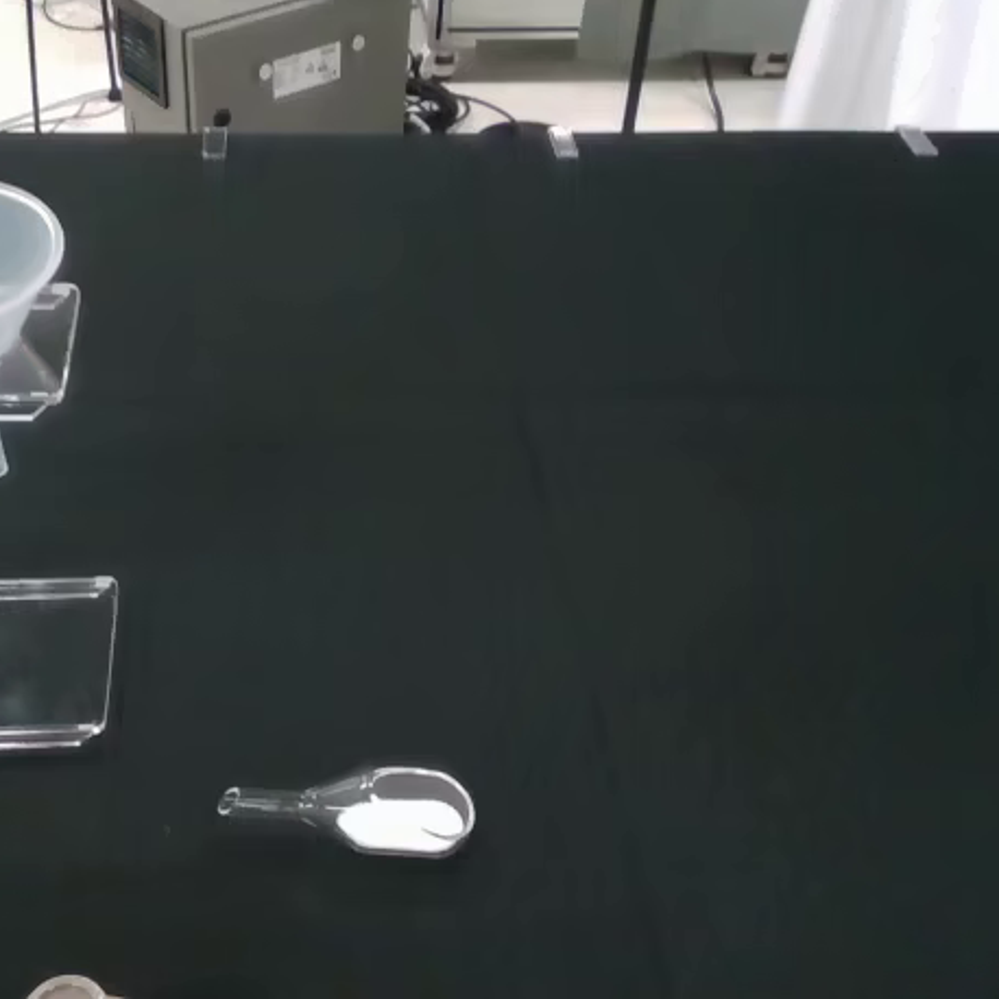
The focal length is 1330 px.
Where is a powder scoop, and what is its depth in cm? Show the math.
Pixel: (367, 810)
Edge pixels: (224, 797), (474, 817)
Size in pixels = √((474 − 224)² + (817 − 797)²) = 251 px
True size ≈ 10.6 cm
Distance = focal length × true size / size in pixels = 1330 × 10.6 / 251 = 56.2 cm
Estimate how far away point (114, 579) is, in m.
0.67
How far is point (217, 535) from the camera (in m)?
0.69
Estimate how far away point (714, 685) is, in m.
0.63
